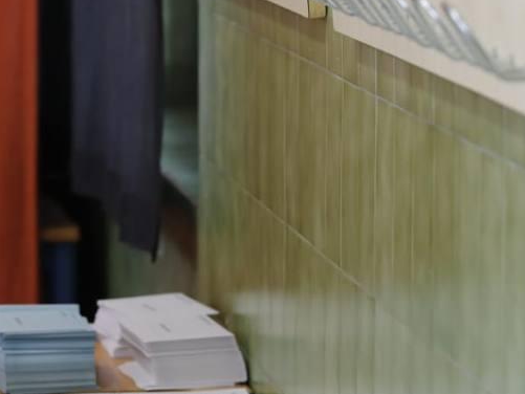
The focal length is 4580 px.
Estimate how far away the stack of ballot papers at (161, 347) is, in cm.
483.3
